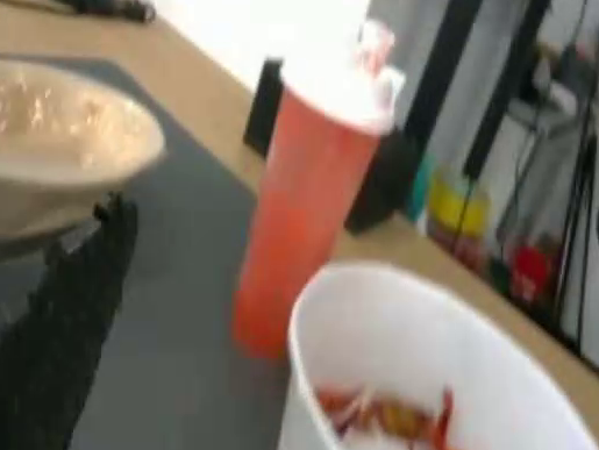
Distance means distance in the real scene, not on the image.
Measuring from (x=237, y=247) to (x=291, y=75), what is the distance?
8.60 inches

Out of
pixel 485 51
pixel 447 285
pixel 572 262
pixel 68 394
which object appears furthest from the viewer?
pixel 572 262

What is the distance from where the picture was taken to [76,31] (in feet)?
2.75

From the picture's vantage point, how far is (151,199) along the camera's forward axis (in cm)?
58.7

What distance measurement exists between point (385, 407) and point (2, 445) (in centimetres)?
41.5

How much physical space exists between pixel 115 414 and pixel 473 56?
1.00 m

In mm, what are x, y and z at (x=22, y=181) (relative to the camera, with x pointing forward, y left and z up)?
(396, 191, 22)

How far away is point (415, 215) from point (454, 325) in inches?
24.71

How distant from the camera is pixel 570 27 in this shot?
2.57m

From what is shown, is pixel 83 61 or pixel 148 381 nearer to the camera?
pixel 148 381

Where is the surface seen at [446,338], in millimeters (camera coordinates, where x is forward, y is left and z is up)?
(465, -122, -71)

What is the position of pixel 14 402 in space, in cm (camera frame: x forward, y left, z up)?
(8.2, 4.0, -1.9)

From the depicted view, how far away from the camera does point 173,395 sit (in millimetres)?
408

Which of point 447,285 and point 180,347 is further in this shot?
point 447,285

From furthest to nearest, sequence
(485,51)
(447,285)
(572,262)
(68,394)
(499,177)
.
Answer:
(572,262) > (499,177) > (485,51) > (447,285) > (68,394)

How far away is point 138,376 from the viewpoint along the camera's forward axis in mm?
410

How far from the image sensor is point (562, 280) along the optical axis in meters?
2.55

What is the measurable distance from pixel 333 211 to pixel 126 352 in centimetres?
17.2

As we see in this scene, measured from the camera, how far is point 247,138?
78.8cm

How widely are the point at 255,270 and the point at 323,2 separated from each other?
20.89 inches

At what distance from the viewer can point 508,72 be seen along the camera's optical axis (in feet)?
4.46

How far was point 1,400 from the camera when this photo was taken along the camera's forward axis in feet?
0.26

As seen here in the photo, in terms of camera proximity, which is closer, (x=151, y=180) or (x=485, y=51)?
(x=151, y=180)
